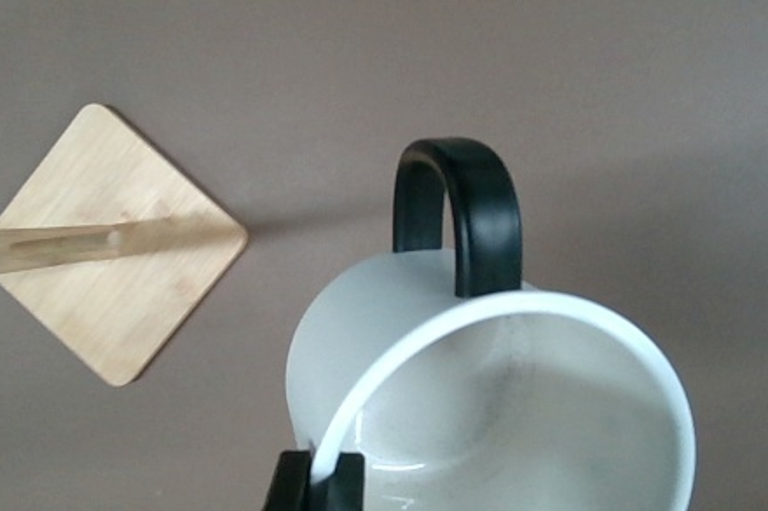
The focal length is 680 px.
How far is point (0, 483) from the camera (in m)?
0.548
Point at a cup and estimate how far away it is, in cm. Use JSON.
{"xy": [517, 421], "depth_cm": 22.1}
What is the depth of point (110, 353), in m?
0.518
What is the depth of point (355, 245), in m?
0.501
